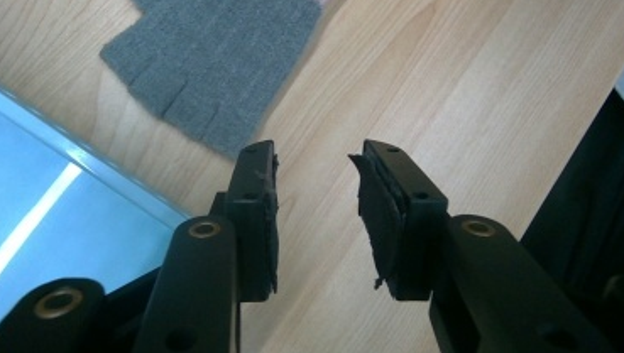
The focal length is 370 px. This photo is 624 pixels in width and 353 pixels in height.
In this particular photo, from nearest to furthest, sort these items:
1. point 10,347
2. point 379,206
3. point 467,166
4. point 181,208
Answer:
point 10,347 < point 379,206 < point 181,208 < point 467,166

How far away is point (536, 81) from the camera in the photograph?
9.06 inches

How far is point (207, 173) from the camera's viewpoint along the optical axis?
200 mm

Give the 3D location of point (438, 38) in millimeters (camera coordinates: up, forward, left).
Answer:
(83, 223, -76)

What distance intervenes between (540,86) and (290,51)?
0.506ft

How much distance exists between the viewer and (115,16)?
0.199 m

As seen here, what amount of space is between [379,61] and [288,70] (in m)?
0.054

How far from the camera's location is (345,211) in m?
0.209

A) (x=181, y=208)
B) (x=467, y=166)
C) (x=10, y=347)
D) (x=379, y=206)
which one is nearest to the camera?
(x=10, y=347)

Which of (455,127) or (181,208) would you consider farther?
(455,127)

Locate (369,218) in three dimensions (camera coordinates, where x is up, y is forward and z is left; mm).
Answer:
(-12, 104, -16)

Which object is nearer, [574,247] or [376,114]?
[376,114]

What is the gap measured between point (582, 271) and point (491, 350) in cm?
23.7

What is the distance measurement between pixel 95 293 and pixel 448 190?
0.647 feet

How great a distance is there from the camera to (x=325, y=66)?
8.38 inches

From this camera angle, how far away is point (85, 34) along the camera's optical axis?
0.645 ft

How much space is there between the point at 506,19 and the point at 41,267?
0.992 ft

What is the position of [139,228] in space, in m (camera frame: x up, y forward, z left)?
(-0.028, 0.193, 0.093)

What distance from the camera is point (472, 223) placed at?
0.078m

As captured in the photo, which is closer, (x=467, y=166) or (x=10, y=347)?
(x=10, y=347)

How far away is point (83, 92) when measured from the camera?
194 millimetres

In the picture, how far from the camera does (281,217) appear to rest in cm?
20.4

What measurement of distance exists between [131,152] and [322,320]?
140mm
